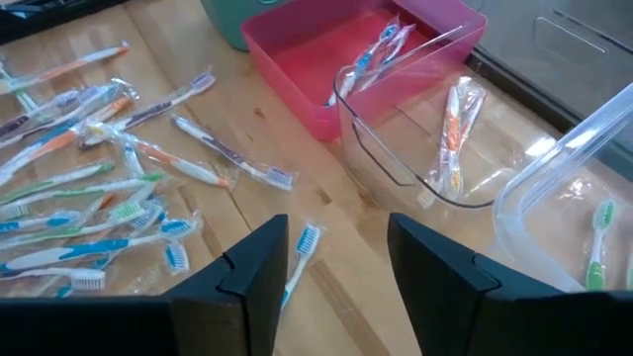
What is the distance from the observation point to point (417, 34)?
46.7cm

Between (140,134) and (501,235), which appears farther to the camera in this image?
(140,134)

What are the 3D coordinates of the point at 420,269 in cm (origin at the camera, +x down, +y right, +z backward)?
(2.4, 2.8, -8.4)

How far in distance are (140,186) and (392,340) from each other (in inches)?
11.33

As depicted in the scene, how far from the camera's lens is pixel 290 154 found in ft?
1.225

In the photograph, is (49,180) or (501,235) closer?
(501,235)

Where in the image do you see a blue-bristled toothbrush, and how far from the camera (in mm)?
[301, 251], 302 mm

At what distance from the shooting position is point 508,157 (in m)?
0.360

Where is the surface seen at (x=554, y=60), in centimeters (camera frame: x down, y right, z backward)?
(-12.7, 26.5, -35.4)

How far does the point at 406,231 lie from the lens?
3.62 inches

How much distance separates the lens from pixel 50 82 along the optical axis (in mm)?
449

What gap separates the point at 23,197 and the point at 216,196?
8.29 inches

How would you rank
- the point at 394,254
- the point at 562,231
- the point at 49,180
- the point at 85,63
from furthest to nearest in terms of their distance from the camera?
the point at 85,63
the point at 49,180
the point at 562,231
the point at 394,254

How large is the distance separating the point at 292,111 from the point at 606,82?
33.2 centimetres

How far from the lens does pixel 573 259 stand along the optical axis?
0.298 metres

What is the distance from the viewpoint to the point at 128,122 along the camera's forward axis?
1.315 feet

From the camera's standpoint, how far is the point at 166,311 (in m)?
0.034

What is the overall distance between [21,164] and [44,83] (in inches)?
5.70
